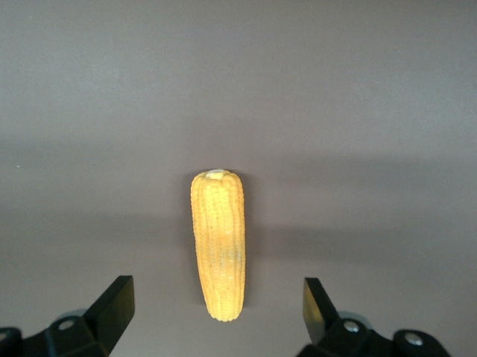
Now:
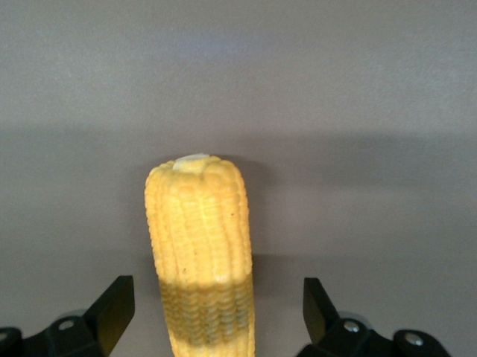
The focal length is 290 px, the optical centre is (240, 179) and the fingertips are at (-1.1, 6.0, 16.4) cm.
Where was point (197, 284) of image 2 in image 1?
[216, 235]
